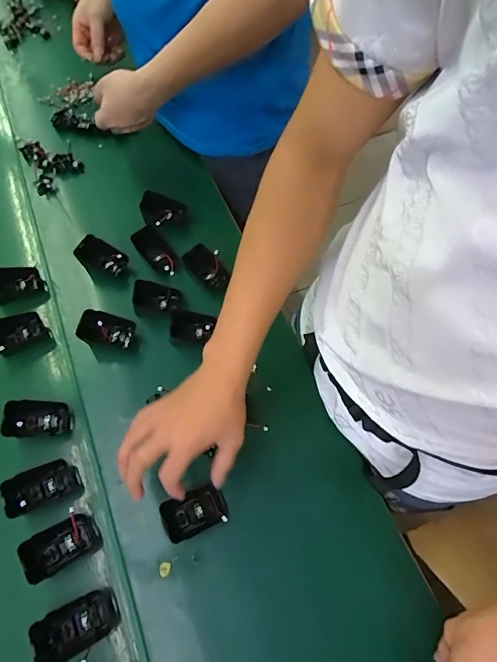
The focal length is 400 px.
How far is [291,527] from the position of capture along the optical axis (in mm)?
499

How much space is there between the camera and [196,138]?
25.10 inches

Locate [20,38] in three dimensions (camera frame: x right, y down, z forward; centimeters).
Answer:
(-48.2, -61.9, 84.3)

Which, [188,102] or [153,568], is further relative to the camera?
[188,102]

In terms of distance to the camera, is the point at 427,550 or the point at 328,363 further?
the point at 427,550

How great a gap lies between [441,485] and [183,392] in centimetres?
27.6

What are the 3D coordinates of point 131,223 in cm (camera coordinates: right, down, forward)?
(-18.9, -17.5, 64.7)

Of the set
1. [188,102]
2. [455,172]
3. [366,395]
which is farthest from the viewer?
[188,102]

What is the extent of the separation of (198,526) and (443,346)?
32.8 cm

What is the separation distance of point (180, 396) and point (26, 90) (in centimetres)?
74.7

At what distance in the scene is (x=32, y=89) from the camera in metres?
0.771

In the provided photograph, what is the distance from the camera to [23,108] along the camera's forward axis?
29.16 inches

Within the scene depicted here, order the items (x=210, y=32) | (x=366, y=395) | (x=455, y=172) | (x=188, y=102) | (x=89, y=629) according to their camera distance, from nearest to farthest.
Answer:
(x=455, y=172) → (x=366, y=395) → (x=89, y=629) → (x=210, y=32) → (x=188, y=102)

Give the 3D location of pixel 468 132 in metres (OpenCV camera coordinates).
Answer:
(0.111, -0.100, 0.201)

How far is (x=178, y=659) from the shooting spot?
39.4 centimetres

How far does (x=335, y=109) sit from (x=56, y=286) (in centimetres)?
45.0

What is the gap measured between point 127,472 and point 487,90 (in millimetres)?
390

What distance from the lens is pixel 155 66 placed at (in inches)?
20.22

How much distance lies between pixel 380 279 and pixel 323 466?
30.4cm

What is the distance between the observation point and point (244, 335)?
39.2 cm

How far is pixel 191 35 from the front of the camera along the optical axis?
48.0 cm

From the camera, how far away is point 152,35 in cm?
53.8

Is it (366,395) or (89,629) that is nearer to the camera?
(366,395)
